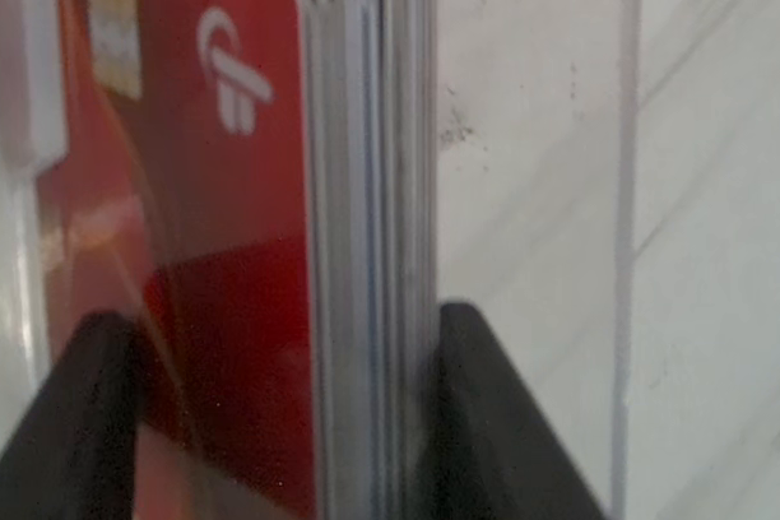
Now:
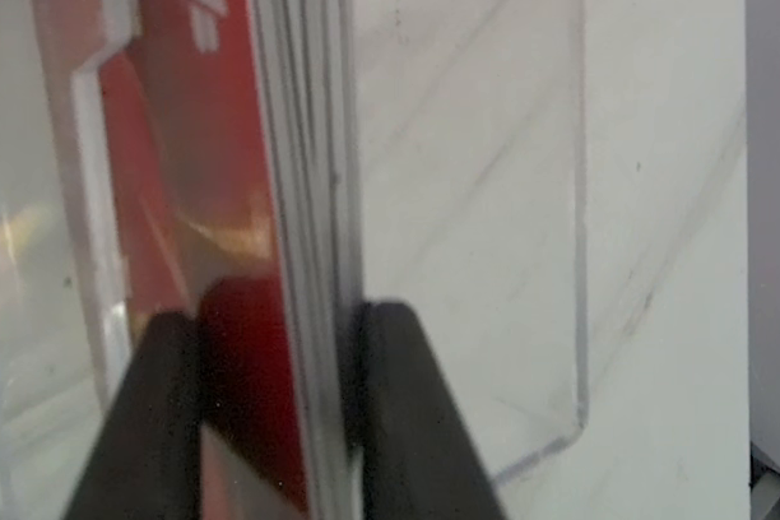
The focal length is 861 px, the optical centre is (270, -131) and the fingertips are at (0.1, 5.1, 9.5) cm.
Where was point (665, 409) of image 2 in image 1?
out of view
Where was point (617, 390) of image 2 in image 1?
[760, 509]
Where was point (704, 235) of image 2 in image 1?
out of view
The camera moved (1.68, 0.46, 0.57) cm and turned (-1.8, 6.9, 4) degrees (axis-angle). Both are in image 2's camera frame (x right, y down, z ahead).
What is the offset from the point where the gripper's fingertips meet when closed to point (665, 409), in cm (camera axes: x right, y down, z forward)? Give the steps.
Same point in image 1: out of view, so can't triangulate
Estimated depth ≈ 29.1 cm
Right of the camera ≈ 13.4 cm
Down from the camera ≈ 17.1 cm
From the fingertips = (right, down, depth) - fingertips = (13.4, 17.1, 29.1) - (0.1, 5.1, 9.5) = (13.3, 12.0, 19.6) cm
Would closing now pinch that exact spot? no
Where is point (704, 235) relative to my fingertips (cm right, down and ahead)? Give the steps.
Same point in image 1: out of view, so can't triangulate
Estimated depth ≈ 29.5 cm
Right of the camera ≈ 14.9 cm
Down from the camera ≈ 11.7 cm
From the fingertips = (right, down, depth) - fingertips = (14.9, 11.7, 29.5) - (0.1, 5.1, 9.5) = (14.8, 6.6, 20.0) cm
Would closing now pinch that exact spot? no
